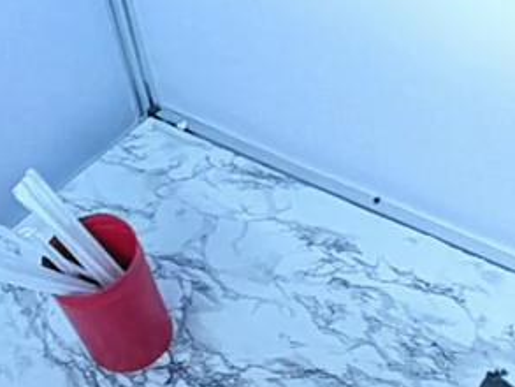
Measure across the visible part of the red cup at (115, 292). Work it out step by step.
Real size ≈ 9.5 cm
Edge pixels: (66, 313), (152, 277)
Size in pixels = √((152 - 66)² + (313 - 277)²) = 93 px
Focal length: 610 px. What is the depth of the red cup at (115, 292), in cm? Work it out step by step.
Distance = focal length · real size / size in pixels = 610 · 9.5 / 93 = 62.3 cm
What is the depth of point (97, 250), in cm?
62.7
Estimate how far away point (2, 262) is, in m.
0.526
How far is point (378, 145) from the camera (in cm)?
74.7
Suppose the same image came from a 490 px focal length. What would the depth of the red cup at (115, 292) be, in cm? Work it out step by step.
Distance = focal length · real size / size in pixels = 490 · 9.5 / 93 = 50.1 cm
